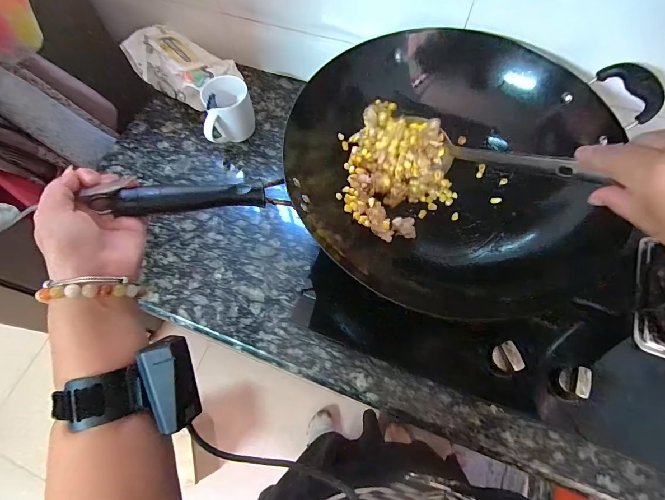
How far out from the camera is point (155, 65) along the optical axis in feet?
2.228

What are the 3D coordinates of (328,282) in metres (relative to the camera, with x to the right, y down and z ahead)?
(-0.006, 0.051, 0.529)

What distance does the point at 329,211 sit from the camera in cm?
50.0

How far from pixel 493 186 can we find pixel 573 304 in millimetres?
210

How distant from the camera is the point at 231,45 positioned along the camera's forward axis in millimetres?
787

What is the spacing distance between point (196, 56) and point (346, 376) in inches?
26.78

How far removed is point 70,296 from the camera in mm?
256

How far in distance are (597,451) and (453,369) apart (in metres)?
0.206

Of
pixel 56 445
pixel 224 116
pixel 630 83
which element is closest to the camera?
pixel 56 445

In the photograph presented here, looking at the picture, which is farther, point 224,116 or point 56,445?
point 224,116

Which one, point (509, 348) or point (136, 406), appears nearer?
point (136, 406)

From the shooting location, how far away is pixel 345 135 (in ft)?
1.658

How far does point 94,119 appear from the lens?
2.304ft

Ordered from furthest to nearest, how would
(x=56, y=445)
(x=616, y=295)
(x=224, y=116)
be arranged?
(x=224, y=116), (x=616, y=295), (x=56, y=445)

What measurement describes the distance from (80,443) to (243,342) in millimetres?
275

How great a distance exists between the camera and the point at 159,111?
0.737m

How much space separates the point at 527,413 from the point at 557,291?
0.181m

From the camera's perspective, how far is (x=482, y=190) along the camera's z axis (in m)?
0.510

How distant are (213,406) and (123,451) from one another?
1.065m

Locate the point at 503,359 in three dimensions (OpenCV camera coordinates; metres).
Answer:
(0.237, 0.151, 0.462)

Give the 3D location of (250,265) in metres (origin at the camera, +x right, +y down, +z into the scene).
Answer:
(-0.139, 0.027, 0.565)

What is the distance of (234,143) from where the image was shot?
0.665 meters

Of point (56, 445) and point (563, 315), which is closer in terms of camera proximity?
point (56, 445)
